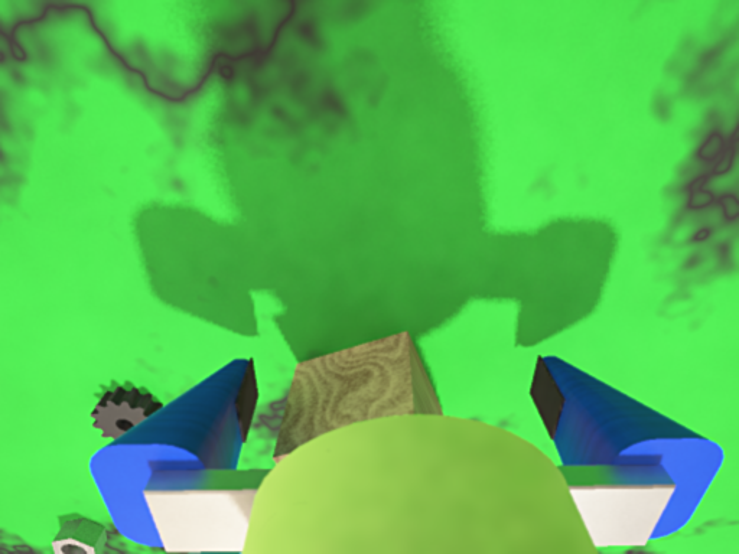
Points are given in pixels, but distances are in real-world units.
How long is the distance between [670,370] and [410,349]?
9.6 centimetres

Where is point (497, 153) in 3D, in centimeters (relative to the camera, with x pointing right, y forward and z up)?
(3.5, 12.1, 3.4)

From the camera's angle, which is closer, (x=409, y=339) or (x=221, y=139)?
(x=221, y=139)

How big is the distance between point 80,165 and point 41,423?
120 millimetres

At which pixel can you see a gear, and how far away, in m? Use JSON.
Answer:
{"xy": [121, 410], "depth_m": 0.165}

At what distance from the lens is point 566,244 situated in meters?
0.13

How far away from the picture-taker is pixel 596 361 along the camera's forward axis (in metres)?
0.16

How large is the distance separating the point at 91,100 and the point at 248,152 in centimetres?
4.3

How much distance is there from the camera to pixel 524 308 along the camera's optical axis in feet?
0.48

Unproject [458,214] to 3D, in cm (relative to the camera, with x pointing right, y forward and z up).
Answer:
(2.6, 13.0, 1.9)

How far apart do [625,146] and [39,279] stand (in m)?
0.18

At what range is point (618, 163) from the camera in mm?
121

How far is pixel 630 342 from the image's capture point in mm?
152

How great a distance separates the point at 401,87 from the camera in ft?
0.37

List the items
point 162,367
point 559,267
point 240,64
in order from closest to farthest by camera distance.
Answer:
point 240,64 < point 559,267 < point 162,367

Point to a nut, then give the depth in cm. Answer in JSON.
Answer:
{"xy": [80, 535], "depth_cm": 20.8}

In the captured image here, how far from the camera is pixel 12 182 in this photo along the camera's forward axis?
0.424 ft

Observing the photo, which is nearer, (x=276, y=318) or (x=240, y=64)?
(x=240, y=64)

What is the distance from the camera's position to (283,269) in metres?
0.14
